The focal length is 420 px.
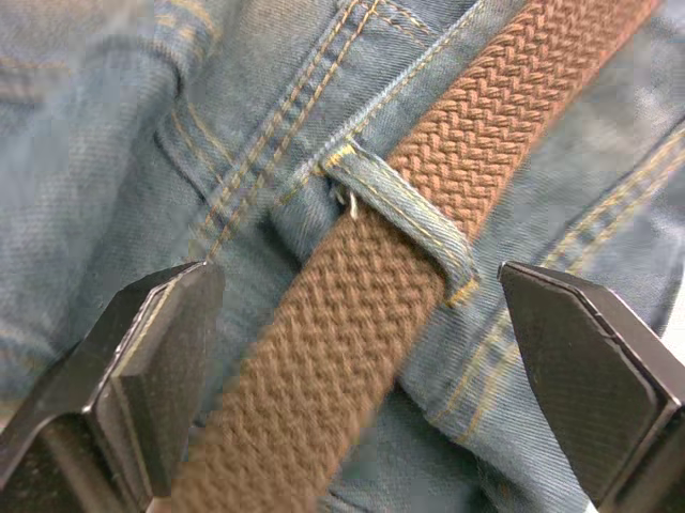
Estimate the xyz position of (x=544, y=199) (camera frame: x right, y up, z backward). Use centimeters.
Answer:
(6.7, 1.9, -13.8)

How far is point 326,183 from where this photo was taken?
0.110 meters

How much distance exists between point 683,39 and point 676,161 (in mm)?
51

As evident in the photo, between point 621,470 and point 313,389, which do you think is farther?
point 313,389

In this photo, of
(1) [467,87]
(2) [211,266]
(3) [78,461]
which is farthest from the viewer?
(1) [467,87]

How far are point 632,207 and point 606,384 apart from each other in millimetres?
104

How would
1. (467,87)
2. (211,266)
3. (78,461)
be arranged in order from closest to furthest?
(78,461) < (211,266) < (467,87)

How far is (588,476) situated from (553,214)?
0.091 m

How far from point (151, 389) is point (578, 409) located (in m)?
0.069

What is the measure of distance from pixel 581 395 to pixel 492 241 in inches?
2.64

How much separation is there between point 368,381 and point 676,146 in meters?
0.146

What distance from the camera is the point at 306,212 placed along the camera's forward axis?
0.372 ft

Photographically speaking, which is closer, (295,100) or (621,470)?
(621,470)

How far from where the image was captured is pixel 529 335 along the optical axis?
0.284ft

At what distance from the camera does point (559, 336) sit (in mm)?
75

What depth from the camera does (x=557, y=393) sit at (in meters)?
0.076

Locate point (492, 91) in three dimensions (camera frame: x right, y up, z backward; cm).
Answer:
(4.4, 4.8, -12.1)

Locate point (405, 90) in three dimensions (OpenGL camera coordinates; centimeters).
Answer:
(1.9, 5.1, -12.8)

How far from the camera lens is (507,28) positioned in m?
0.121

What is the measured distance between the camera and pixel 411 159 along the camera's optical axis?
0.360 ft

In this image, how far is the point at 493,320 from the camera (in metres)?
0.117

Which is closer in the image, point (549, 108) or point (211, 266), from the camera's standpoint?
point (211, 266)

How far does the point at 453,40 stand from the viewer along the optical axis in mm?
134
